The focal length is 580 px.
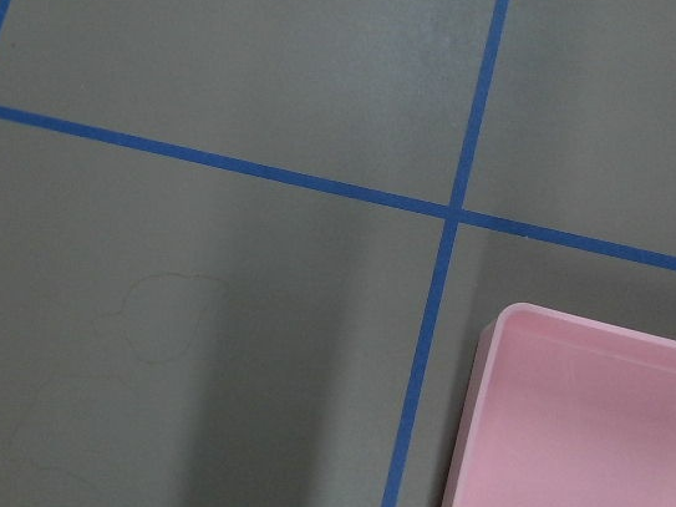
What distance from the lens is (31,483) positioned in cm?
43.3

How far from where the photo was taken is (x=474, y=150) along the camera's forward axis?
1.454ft

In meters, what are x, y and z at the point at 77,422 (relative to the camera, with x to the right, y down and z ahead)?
(-0.196, 0.128, 0.437)

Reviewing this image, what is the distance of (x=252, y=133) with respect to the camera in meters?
0.46

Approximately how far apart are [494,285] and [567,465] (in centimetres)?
13.6

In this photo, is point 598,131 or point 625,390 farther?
point 598,131

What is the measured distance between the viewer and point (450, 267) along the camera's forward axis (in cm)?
43.2

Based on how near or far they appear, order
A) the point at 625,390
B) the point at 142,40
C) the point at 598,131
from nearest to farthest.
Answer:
the point at 625,390, the point at 598,131, the point at 142,40

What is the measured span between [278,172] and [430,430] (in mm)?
226

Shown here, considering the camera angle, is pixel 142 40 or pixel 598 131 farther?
pixel 142 40

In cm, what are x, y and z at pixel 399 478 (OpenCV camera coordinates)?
(4.4, 16.3, 41.4)

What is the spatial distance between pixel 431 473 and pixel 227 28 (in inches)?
15.00

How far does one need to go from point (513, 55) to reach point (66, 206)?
37.2cm

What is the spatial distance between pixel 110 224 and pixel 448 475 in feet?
1.05

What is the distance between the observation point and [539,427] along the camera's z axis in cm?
40.9

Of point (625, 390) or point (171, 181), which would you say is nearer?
point (625, 390)

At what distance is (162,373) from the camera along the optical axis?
0.44m

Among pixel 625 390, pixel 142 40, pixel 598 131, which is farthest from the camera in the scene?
pixel 142 40

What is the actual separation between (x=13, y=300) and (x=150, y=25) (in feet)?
0.81

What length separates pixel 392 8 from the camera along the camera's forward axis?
463mm

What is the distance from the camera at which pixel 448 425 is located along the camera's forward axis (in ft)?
1.37

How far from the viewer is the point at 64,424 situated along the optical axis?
1.434ft

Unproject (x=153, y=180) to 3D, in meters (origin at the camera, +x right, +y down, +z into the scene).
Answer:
(-0.145, -0.058, 0.458)
